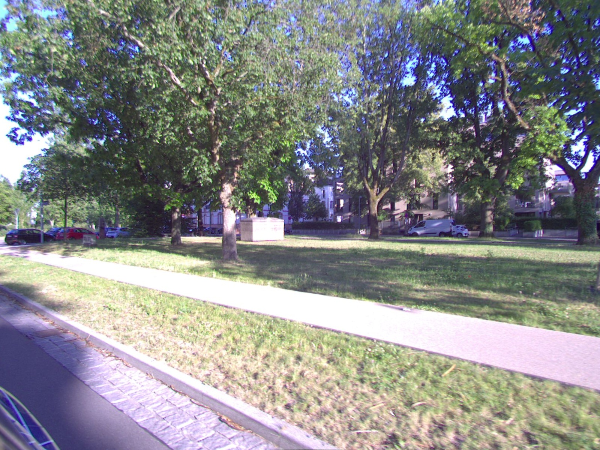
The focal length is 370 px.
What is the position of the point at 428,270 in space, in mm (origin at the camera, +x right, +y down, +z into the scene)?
(3321, 1126, 9527)

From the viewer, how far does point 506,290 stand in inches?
251

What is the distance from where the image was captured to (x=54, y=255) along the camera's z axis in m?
18.5

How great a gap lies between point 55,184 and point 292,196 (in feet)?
154

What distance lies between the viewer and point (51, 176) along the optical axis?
25.2m

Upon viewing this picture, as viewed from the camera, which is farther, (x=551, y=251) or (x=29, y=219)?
(x=29, y=219)

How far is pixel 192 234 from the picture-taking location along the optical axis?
3815cm

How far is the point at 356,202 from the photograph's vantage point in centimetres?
5122

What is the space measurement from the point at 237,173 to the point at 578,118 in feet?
31.5

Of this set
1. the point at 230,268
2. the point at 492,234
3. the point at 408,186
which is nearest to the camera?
the point at 230,268

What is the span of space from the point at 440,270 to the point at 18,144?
20.7 m

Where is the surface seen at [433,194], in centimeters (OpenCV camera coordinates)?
(1816, -399, 5026)

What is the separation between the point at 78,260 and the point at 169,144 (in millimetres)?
7164

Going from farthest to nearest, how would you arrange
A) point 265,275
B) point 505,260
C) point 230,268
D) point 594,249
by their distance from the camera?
point 594,249
point 505,260
point 230,268
point 265,275

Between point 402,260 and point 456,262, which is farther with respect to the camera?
point 402,260

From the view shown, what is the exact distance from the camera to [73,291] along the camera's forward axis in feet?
27.6

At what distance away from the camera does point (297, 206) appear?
2740 inches

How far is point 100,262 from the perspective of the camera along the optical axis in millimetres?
14422

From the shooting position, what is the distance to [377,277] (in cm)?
826

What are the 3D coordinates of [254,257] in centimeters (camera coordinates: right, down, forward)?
(-180, 126, 1505)

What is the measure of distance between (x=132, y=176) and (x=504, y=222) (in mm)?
38351

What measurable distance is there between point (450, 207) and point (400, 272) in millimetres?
43648

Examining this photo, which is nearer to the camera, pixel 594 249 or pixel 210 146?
pixel 210 146
